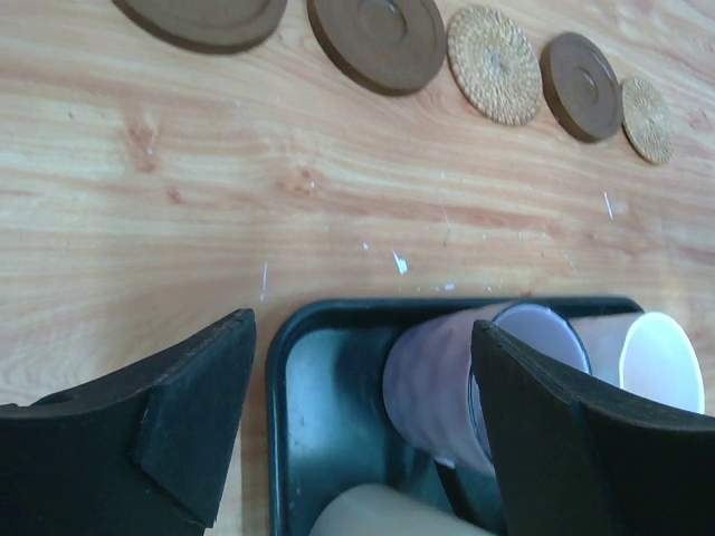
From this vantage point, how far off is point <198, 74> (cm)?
24.7 centimetres
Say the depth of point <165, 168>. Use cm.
23.1 centimetres
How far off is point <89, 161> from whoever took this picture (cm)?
21.4 centimetres
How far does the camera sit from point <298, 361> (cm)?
24.6 centimetres
